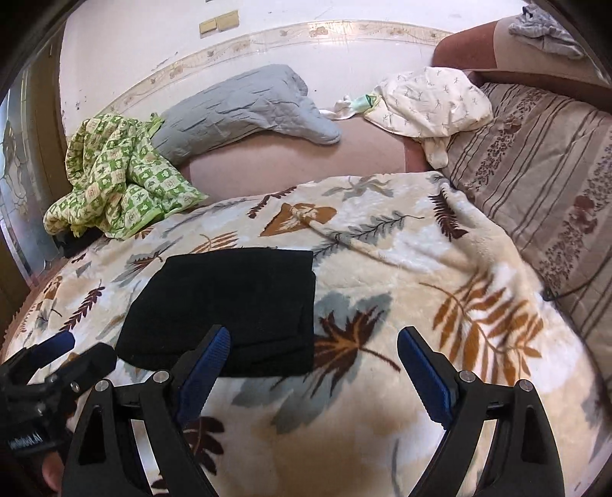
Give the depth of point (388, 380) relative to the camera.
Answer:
16.4 centimeters
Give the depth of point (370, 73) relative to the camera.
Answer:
66.5 centimeters
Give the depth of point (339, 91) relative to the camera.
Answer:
71.8 centimeters
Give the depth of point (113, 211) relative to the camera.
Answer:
49.7 centimeters
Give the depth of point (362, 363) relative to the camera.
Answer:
18.2 centimeters
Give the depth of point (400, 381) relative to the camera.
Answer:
16.0 centimeters
